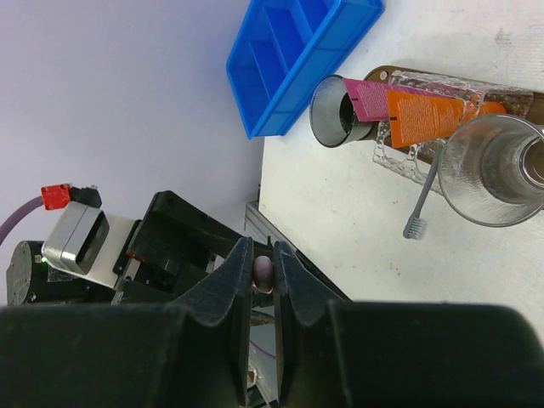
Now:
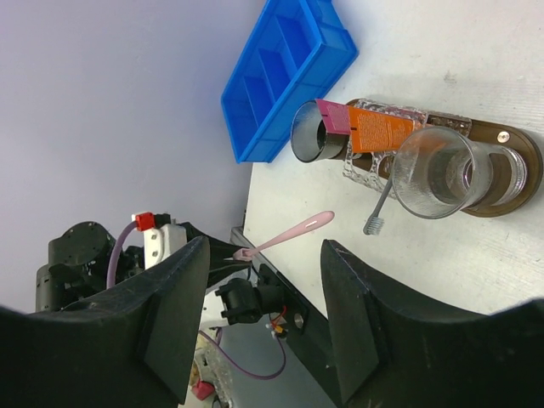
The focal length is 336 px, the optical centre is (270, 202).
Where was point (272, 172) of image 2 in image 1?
[286, 145]
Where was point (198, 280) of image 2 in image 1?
on the gripper
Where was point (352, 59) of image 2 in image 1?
[377, 15]
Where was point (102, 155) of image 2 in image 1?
[104, 139]
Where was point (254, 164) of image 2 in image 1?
[266, 138]
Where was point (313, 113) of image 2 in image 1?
[335, 88]
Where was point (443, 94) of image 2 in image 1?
[492, 58]
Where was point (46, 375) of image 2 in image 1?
on the gripper
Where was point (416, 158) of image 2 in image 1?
[467, 147]
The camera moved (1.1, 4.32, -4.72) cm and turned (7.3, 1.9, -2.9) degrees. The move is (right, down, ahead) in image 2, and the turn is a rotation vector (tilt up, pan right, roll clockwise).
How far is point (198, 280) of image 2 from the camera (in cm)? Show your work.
In image 1: it moves with the camera, so can't triangulate
Depth ≈ 12.6 cm
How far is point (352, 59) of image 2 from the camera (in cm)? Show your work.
In image 1: (377, 15)
Lens distortion: small
With the camera's turn undone = (377, 15) rotated by (-7.3, -1.9, 2.9) degrees = (367, 74)
Disparity in x = 367 - 352 = 15 px
Pixels from centre = 367 - 270 = 97 px
Depth = (focal length × move right - pixels from centre × move ahead) / disparity = (336 × 1.1 - 97 × (-4.72)) / 15 = (369.6 - (-457.84)) / 15 = 827.44 / 15 = 55.2 cm
